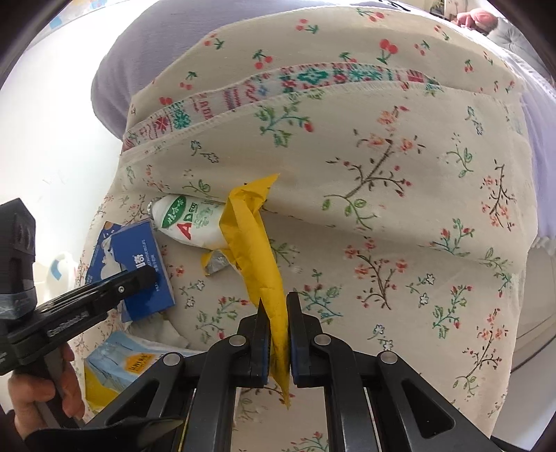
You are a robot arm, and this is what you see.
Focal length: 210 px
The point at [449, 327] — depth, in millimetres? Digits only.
127

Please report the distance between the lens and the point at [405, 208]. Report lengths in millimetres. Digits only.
123

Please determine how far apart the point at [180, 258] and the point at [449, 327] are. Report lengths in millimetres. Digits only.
258

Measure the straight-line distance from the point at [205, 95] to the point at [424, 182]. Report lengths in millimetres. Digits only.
151

